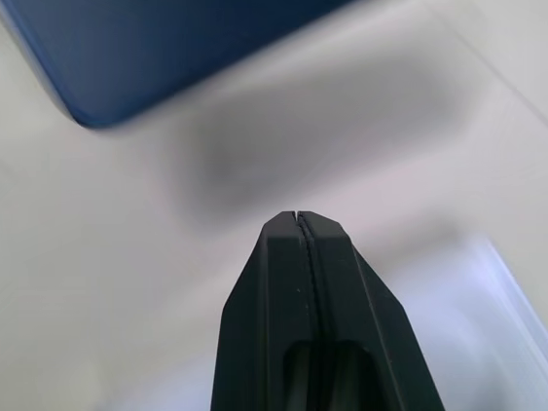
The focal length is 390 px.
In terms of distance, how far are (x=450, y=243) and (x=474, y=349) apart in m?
0.046

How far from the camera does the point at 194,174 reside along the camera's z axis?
171mm

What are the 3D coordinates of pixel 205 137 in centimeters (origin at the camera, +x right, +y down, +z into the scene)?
(-3.2, -3.2, 17.8)

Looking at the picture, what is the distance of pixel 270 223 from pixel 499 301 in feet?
0.463

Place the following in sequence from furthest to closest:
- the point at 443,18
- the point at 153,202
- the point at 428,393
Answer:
the point at 443,18 → the point at 153,202 → the point at 428,393

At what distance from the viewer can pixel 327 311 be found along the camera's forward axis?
6.3 centimetres

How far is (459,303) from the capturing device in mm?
172

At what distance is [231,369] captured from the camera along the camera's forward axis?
2.32 inches

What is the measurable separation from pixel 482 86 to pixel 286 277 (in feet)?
0.717

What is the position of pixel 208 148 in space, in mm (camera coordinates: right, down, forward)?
(-30, -26, 177)

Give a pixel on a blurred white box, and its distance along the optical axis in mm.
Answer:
(501,325), 171 mm

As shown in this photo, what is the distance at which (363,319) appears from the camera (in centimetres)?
6.2

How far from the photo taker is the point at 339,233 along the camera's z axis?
0.259 ft

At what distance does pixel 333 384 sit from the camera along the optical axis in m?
0.063

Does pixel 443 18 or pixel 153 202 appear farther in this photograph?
pixel 443 18

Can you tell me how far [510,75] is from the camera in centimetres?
23.8

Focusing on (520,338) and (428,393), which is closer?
(428,393)
